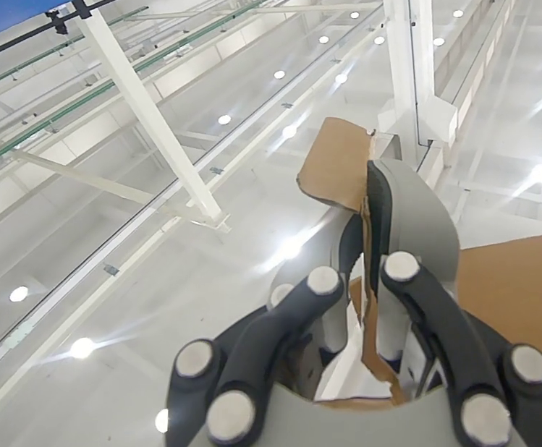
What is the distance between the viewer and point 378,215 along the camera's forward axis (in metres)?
0.103

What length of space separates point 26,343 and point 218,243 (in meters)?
2.346

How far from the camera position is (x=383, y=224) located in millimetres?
99

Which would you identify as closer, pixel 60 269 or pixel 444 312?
pixel 444 312

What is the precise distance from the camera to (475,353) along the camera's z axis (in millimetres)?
65

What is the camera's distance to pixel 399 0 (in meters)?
4.472

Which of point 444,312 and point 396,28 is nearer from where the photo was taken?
point 444,312

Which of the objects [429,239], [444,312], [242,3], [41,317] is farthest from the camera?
[242,3]

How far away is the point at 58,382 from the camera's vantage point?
14.709ft

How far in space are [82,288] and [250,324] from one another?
206.91 inches

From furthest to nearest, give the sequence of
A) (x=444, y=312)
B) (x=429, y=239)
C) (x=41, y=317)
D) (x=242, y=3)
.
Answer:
(x=242, y=3)
(x=41, y=317)
(x=429, y=239)
(x=444, y=312)

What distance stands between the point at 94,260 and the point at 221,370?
507.4 centimetres

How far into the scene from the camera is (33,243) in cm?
518.9

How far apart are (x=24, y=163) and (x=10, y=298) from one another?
164.7 cm

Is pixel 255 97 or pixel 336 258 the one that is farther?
pixel 255 97

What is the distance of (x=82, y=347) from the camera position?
4.654 meters

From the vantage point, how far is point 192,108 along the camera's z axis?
6.124 meters

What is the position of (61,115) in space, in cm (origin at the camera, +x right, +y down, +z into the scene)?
(-272.5, -144.1, 503.5)

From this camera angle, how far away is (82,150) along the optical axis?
208.94 inches

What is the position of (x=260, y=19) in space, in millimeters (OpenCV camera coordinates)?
(-186, -3797, 6252)

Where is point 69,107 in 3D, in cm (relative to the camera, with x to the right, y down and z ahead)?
(-262.1, -155.2, 502.7)

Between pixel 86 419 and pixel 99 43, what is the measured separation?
3836mm

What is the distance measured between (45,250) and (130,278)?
46.88 inches
